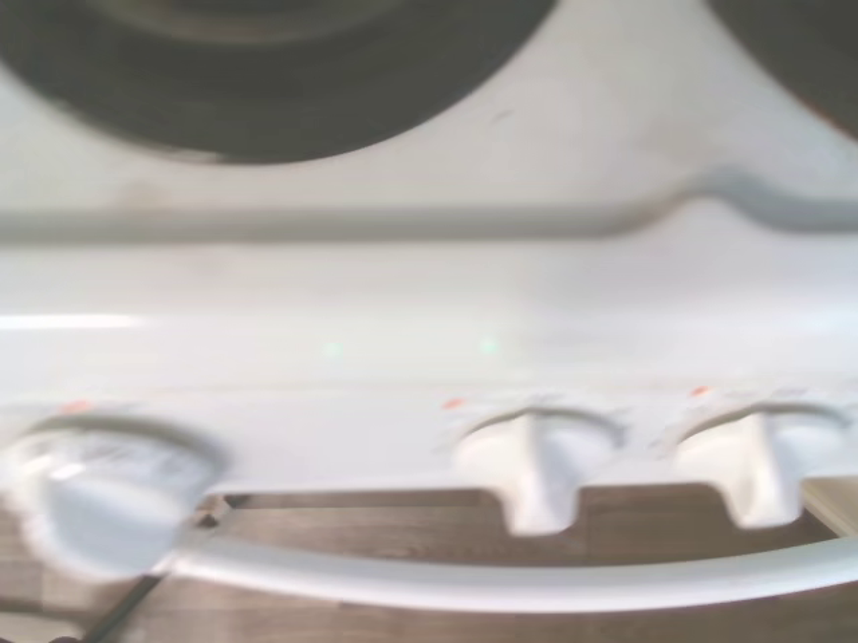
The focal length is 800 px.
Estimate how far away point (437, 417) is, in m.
0.239
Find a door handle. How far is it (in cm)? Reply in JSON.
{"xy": [471, 584], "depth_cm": 34.1}
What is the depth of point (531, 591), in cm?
34.0
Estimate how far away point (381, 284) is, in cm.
19.8
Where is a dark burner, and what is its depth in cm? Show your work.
Position in the image: (267, 66)
Edges: (23, 81), (483, 81)
Size in pixels = 483 - 23 = 460 px
Real size ≈ 11.9 cm
Depth = focal length · real size / size in pixels = 800 · 11.9 / 460 = 20.7 cm
